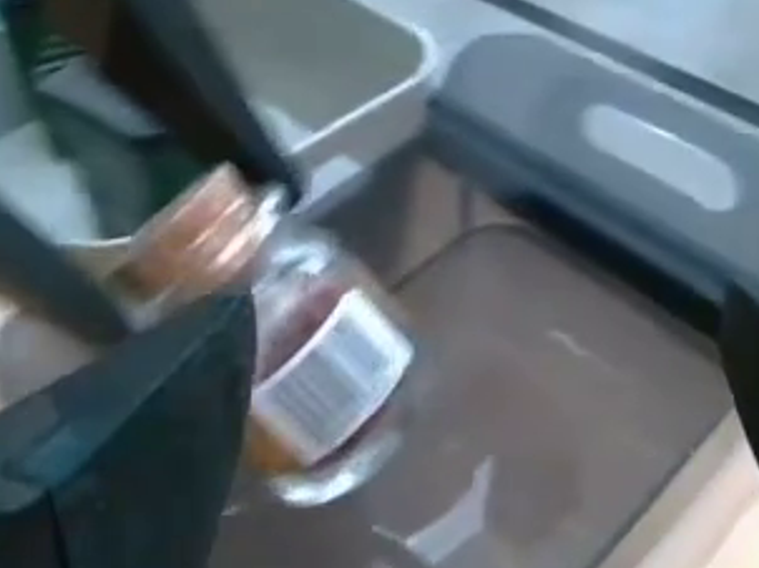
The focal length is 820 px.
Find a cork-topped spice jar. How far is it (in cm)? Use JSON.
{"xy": [224, 245], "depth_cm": 14.3}
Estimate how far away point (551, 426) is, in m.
0.26
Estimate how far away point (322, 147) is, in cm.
25.0
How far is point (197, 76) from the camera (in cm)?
15.9
